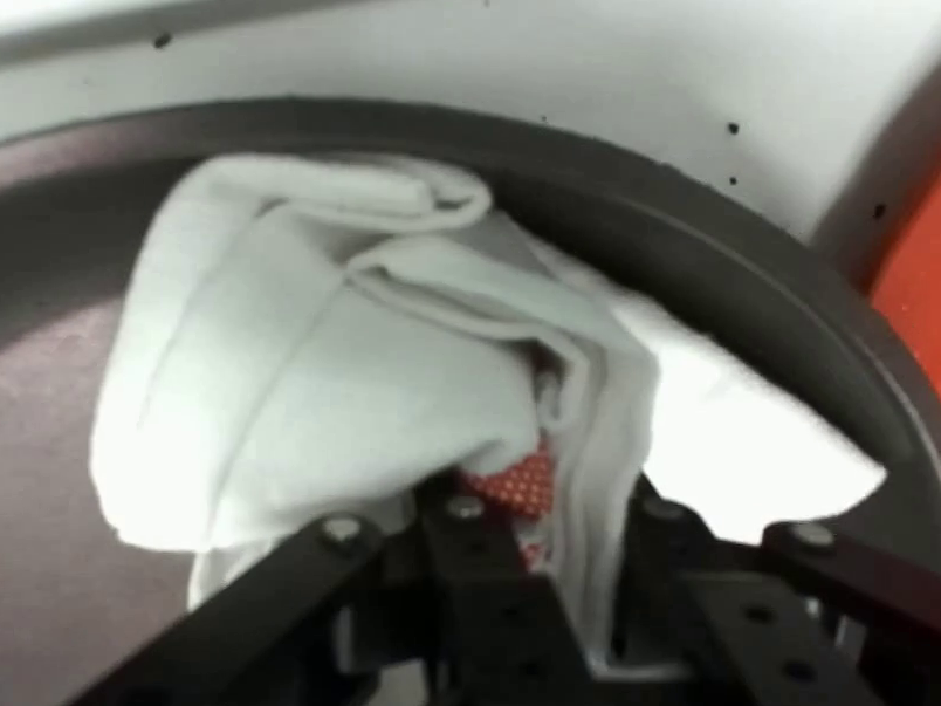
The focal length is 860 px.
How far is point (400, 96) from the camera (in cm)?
16.7
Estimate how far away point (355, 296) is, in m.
0.14
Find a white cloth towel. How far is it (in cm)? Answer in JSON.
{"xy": [368, 341], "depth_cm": 14.0}
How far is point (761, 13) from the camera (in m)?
0.17
